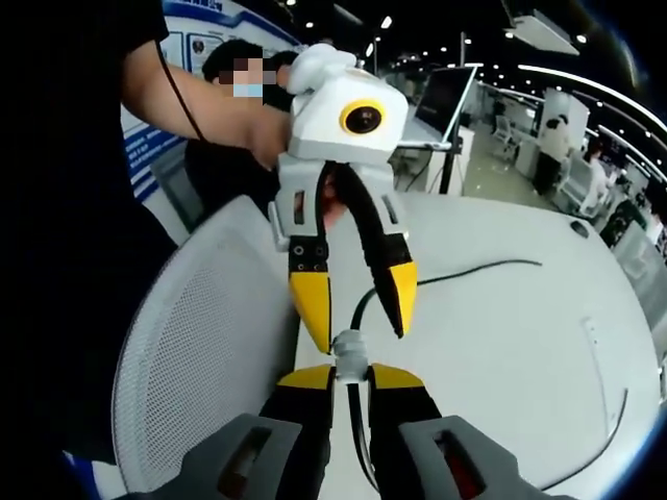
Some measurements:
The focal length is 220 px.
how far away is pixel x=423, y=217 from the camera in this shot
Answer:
483 millimetres
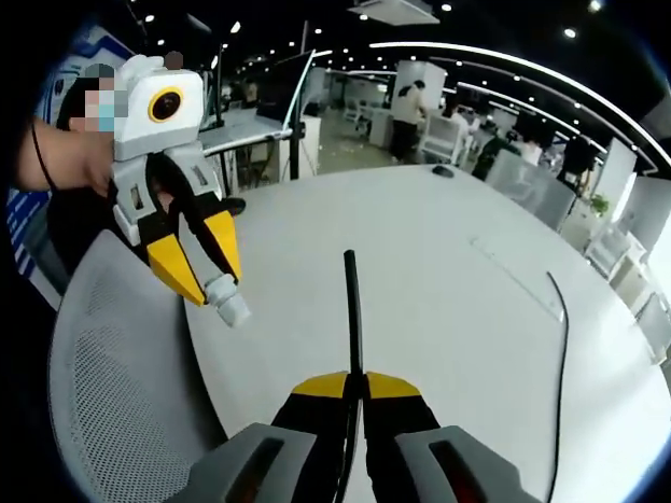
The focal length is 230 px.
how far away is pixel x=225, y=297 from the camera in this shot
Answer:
122 millimetres
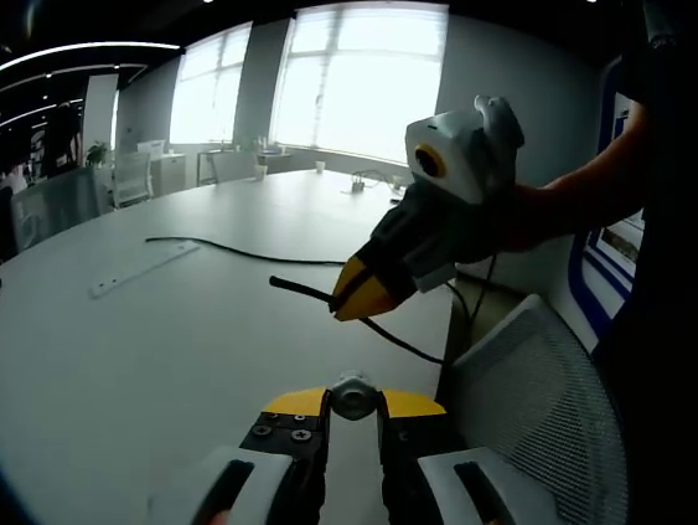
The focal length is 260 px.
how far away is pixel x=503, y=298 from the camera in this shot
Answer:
2166 millimetres
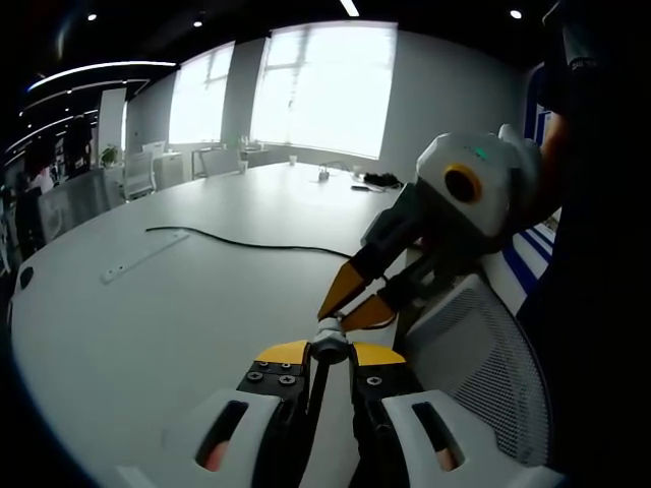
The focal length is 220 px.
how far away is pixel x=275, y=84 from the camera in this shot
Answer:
2312 millimetres
